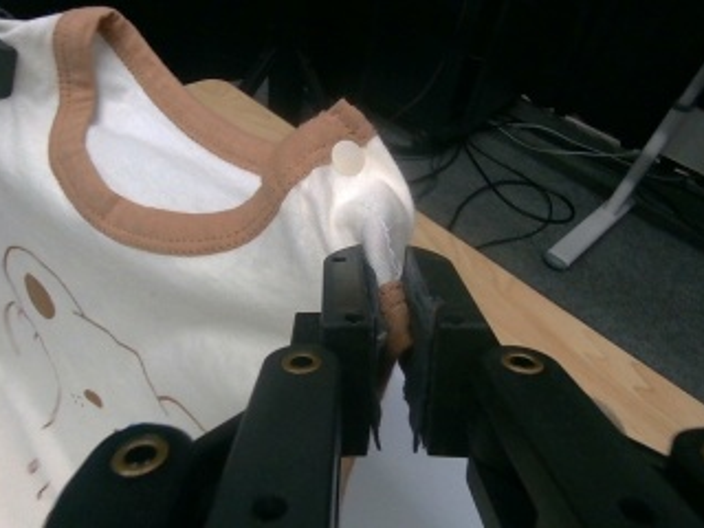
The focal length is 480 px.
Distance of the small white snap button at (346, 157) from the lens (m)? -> 0.107 meters.
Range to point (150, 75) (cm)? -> 16.7 centimeters.
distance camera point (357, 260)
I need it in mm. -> 95 millimeters.
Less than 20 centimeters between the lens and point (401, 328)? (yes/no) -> Yes.
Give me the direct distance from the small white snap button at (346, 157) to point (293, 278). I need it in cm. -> 3.2 centimeters.
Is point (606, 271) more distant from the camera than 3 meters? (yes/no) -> No.
